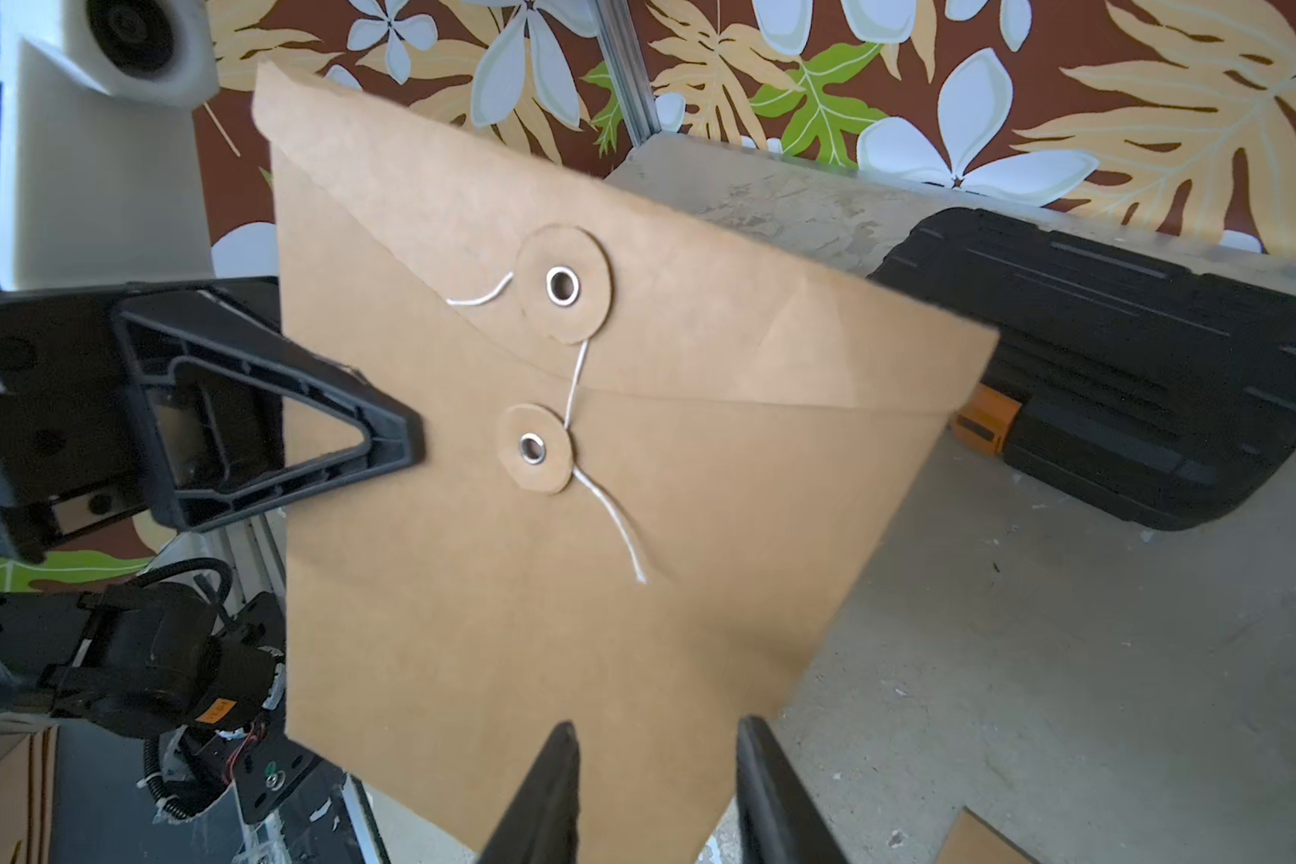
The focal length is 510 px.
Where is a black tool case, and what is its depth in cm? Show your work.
Position in the image: (1172, 375)
Edges: (1066, 492), (1132, 253)
Size in pixels = √((1132 - 1066)² + (492 - 253)²) = 248 px
True size ≈ 15.4 cm
Depth = focal length · true size / size in pixels = 510 · 15.4 / 248 = 31.7 cm
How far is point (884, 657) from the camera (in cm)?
32.6
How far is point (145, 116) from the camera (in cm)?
14.4
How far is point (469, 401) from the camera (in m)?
0.139
